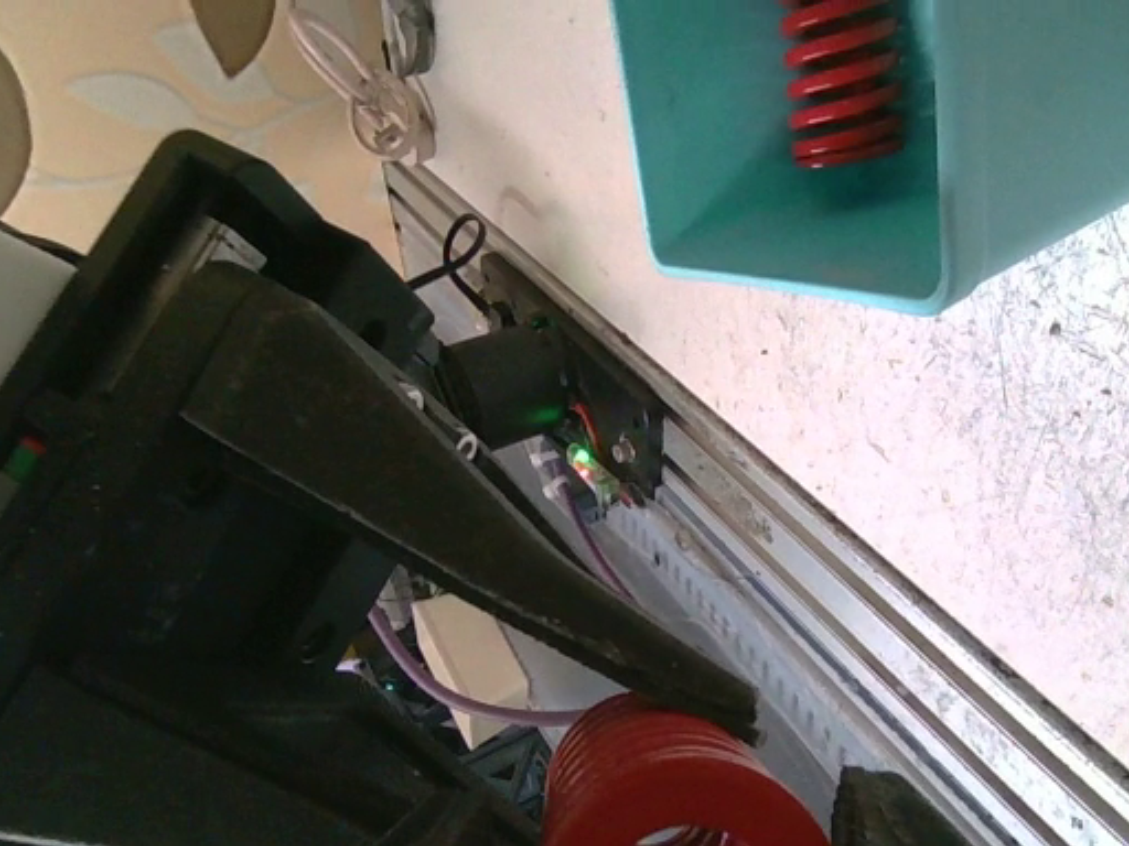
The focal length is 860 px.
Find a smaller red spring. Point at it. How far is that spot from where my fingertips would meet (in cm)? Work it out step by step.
Where the fingertips would meet: pixel (648, 820), depth ≈ 9.6 cm
Smaller red spring: pixel (845, 56), depth ≈ 21.6 cm
Forward = object depth - fingertip depth = 21.6 - 9.6 = 12.0 cm
Right of the fingertips ≈ 5.1 cm
Down from the fingertips ≈ -15.2 cm
Straight-line distance = √(forward² + right² + down²) = √(12.0² + 5.1² + (-15.2)²) = 20.0 cm
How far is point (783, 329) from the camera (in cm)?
31.8
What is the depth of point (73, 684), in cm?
10.9
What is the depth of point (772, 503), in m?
0.365
